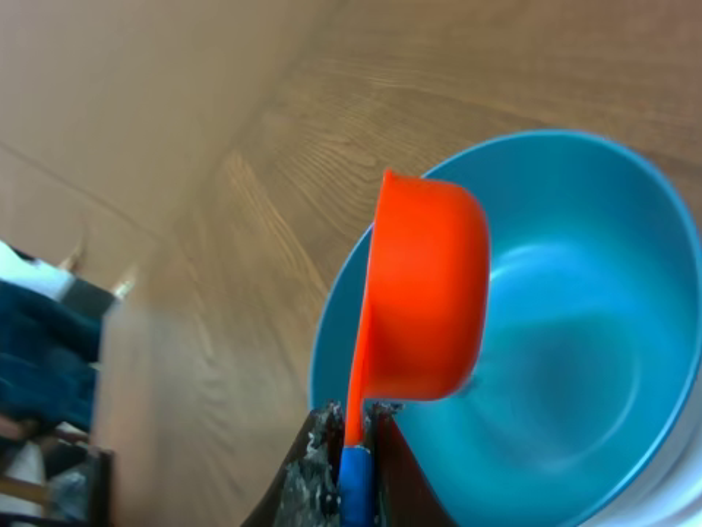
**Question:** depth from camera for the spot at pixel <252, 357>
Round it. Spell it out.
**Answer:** Forty-eight centimetres.

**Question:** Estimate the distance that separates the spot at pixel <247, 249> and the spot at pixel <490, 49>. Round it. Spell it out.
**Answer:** Thirty-six centimetres.

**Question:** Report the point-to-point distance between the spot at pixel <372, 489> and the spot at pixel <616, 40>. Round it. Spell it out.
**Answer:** Thirty-eight centimetres.

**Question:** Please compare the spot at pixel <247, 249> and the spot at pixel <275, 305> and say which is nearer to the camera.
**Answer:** The spot at pixel <275, 305>.

